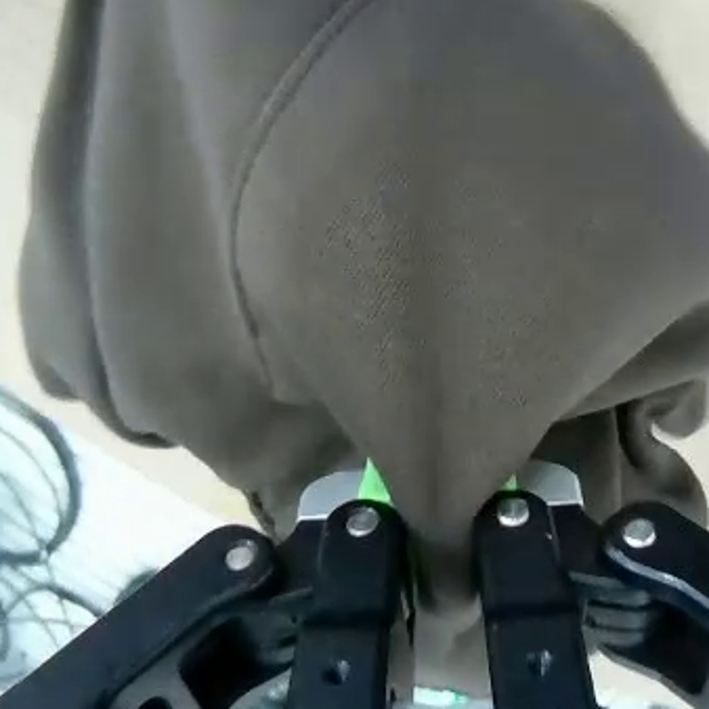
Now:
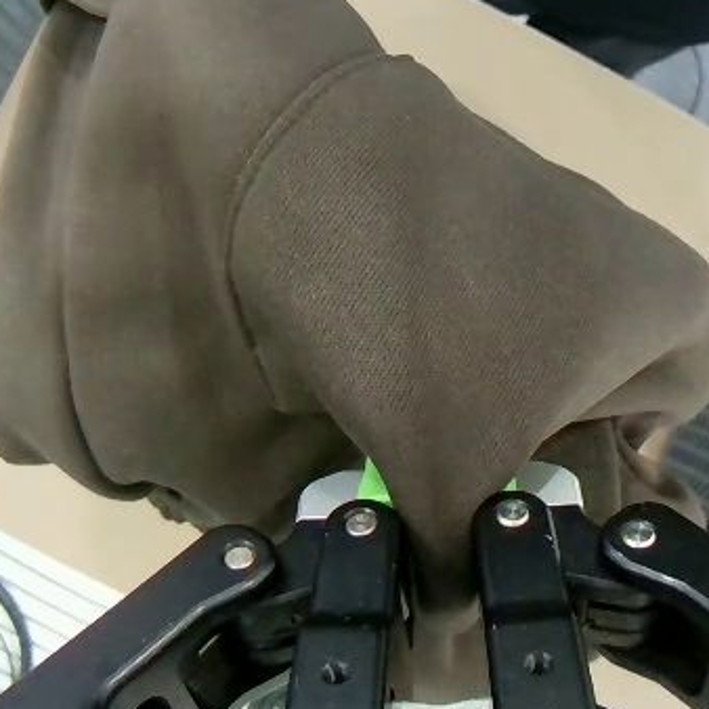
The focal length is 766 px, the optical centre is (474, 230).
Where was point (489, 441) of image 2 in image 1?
moved
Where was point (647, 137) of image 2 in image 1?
out of view
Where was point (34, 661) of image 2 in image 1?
[83, 500]
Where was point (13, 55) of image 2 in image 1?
out of view
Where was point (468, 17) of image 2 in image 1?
out of view
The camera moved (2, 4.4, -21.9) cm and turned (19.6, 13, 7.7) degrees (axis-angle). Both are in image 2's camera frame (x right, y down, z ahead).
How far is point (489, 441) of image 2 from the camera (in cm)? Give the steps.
In image 1: it moved, so can't triangulate
Depth by eye ≈ 11.3 cm
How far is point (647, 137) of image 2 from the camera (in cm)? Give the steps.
In image 1: out of view, so can't triangulate
Depth by eye ≈ 67.7 cm
